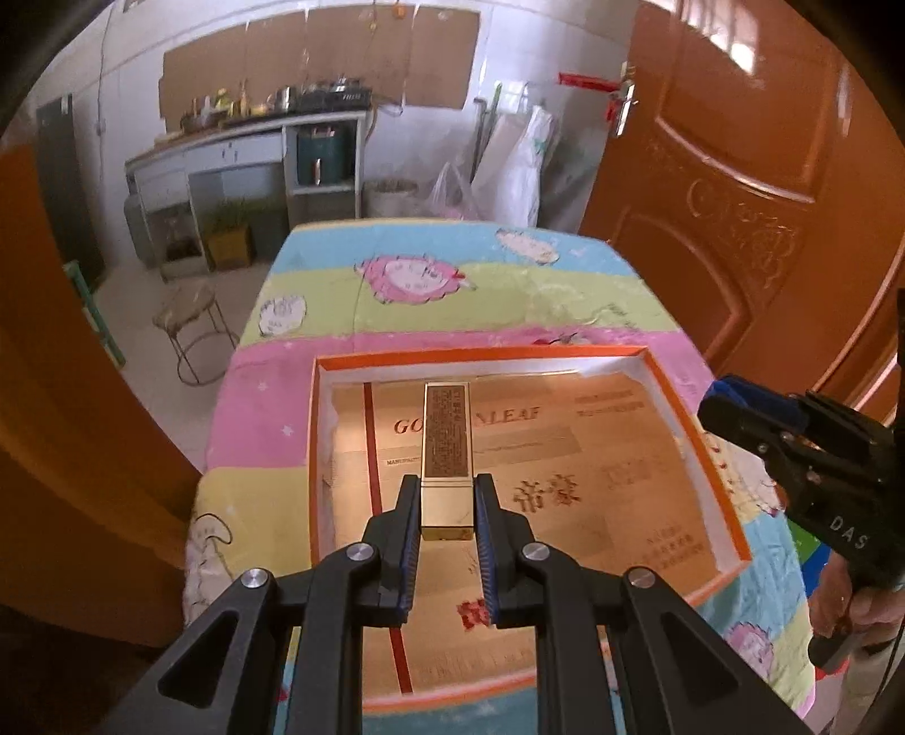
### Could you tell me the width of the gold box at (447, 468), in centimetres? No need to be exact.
2 centimetres

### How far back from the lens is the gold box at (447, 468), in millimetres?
Somewhere near 120 millimetres.

